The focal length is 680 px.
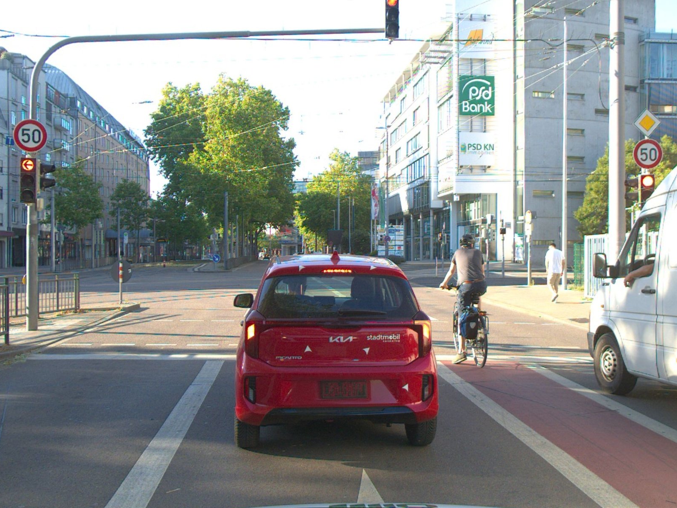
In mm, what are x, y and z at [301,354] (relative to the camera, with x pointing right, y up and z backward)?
(-272, -707, -5070)

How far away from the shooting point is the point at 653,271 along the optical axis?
7090 mm

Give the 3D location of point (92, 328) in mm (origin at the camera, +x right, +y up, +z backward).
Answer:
(-4869, -1413, -13619)

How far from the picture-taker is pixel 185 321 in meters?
14.9

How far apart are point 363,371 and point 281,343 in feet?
2.10

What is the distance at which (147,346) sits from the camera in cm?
1104

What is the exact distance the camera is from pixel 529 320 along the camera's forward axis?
1635 cm

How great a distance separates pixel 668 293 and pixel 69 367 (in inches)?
289

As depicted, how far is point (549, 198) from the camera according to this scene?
62.3 m

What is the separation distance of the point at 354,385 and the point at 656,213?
417 centimetres

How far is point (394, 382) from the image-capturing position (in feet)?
16.7

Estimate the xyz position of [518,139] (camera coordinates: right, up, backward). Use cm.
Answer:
(1695, 1028, -6424)

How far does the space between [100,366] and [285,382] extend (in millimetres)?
5033

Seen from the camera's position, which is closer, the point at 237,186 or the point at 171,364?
the point at 171,364

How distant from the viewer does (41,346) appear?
10.8m

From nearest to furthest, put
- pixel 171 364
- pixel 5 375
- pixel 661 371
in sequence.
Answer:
pixel 661 371 → pixel 5 375 → pixel 171 364

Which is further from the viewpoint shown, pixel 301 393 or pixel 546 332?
pixel 546 332

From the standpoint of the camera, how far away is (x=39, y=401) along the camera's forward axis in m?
7.05

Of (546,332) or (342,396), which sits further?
(546,332)

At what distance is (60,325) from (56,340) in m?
2.48

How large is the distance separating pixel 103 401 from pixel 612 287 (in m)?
5.77

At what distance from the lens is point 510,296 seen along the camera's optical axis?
23.1 meters

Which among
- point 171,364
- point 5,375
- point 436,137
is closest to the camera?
point 5,375
